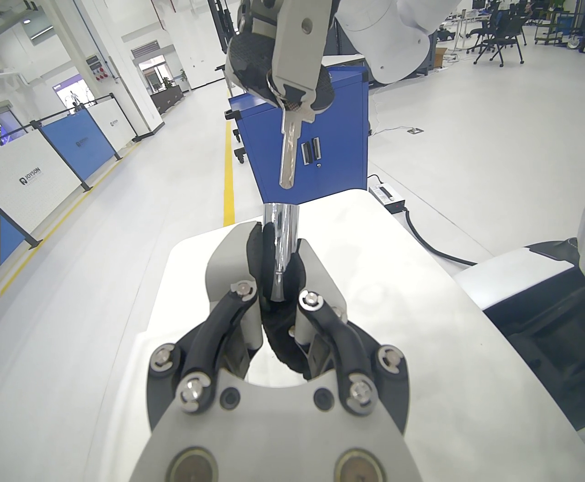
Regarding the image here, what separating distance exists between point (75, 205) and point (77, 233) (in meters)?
1.16

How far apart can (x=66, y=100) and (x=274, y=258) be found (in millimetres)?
7026

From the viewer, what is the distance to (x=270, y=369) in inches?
13.44

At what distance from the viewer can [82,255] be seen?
1990 mm

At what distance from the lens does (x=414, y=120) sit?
2.43m

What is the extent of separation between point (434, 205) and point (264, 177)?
112.2 cm

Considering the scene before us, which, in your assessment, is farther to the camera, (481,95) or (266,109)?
(481,95)

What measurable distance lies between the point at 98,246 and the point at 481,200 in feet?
10.28

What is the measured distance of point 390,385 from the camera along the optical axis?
0.214ft

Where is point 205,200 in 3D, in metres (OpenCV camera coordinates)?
(-0.739, -0.443, 2.156)

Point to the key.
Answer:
(289,151)

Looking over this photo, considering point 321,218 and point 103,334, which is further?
point 103,334

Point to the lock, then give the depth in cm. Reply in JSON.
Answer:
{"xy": [279, 242], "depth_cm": 11.2}

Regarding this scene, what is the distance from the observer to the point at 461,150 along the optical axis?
1.77 meters

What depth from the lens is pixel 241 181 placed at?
2247 mm

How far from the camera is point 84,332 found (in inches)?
51.00

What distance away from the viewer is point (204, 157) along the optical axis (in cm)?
311.9

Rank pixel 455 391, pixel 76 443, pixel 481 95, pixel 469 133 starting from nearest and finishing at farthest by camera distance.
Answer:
1. pixel 455 391
2. pixel 76 443
3. pixel 469 133
4. pixel 481 95

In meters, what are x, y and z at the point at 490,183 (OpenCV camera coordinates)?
(1.434, -0.417, 1.402)
